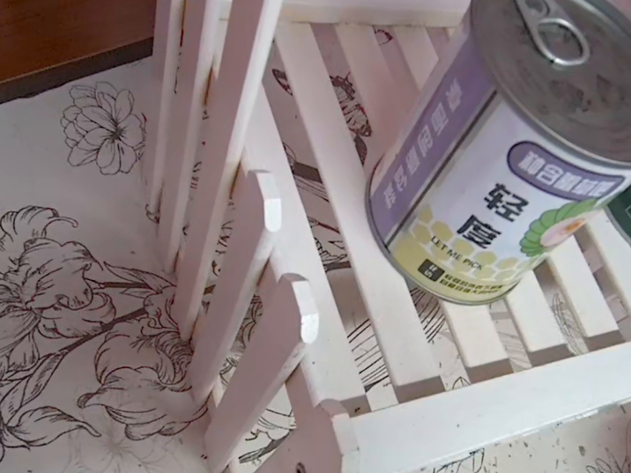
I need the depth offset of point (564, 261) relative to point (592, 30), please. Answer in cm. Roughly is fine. 6 cm
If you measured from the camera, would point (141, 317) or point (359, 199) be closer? Point (359, 199)
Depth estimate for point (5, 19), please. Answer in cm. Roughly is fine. 38 cm
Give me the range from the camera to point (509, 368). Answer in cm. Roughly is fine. 22 cm
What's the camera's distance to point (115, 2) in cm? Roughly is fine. 42 cm
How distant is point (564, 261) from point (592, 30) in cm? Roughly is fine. 9 cm
